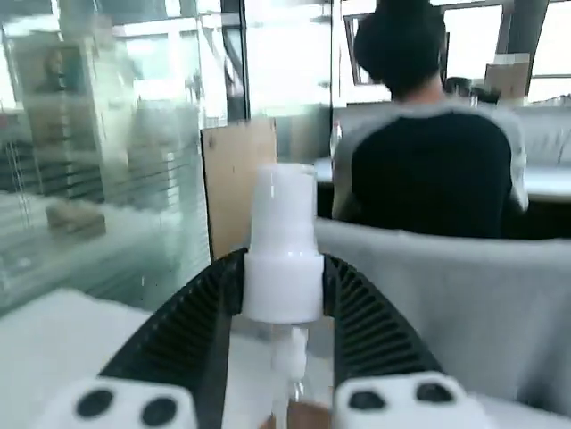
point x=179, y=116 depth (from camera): 1100 mm.
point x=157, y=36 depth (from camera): 1004 mm.
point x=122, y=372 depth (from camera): 82 mm.
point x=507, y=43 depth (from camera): 2233 mm.
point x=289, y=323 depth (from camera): 128 mm.
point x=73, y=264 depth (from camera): 876 mm.
